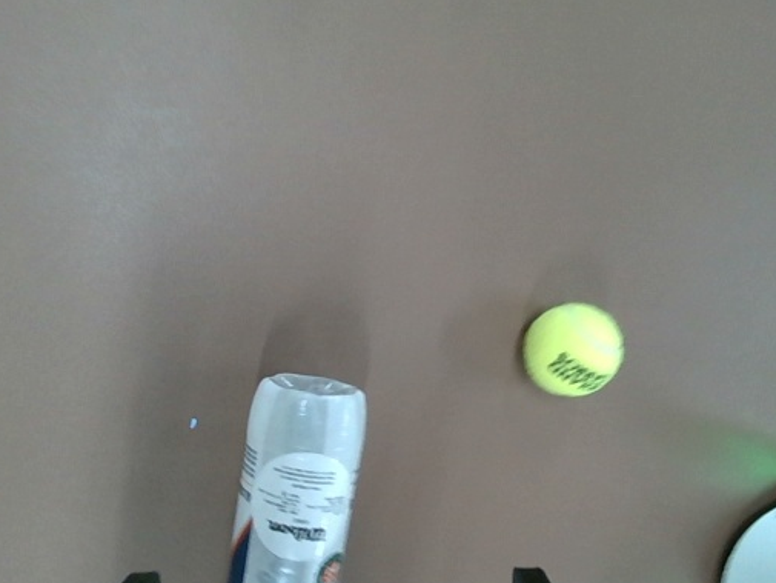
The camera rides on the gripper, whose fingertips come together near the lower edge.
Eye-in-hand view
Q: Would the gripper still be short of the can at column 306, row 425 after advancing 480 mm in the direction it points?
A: Nope.
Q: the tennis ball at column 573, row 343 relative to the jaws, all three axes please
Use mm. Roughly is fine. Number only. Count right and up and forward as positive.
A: (150, 43, 254)
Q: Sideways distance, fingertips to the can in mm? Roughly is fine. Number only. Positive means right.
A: -30
